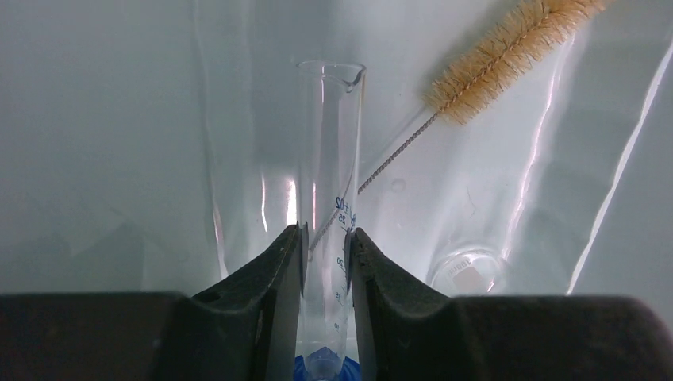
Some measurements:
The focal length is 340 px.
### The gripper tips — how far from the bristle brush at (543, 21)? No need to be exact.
134 mm

